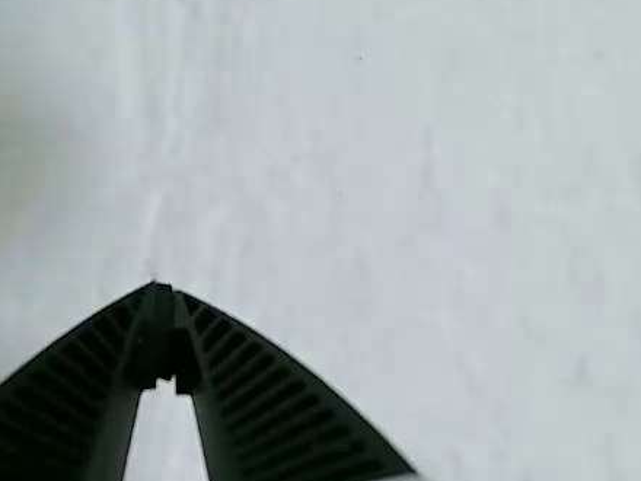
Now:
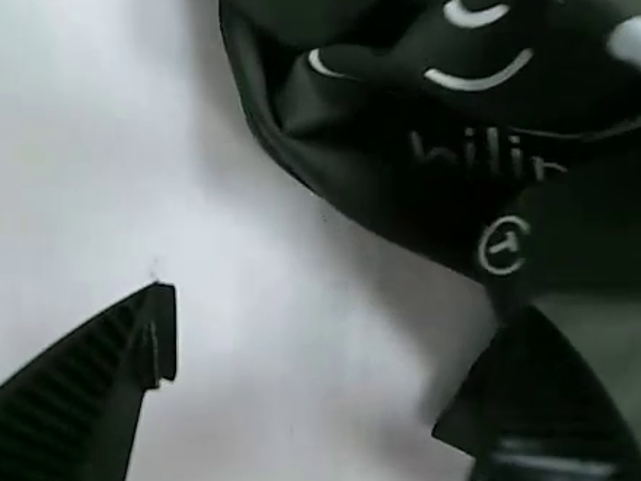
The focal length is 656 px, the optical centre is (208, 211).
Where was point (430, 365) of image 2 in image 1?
out of view
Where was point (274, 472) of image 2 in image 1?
out of view
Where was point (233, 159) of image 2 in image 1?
hidden
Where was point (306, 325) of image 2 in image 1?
out of view
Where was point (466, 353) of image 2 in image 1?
out of view
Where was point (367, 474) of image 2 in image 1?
out of view
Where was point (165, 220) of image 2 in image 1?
out of view
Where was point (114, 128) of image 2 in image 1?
out of view
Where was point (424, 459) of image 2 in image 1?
out of view
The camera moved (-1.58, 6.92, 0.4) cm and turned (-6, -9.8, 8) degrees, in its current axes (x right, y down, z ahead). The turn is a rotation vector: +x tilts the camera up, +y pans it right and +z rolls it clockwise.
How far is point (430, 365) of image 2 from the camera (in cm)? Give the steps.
Same point in image 1: out of view, so can't triangulate
Depth ≈ 20.2 cm
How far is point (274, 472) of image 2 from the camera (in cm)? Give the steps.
Same point in image 1: out of view, so can't triangulate
Depth ≈ 21.9 cm
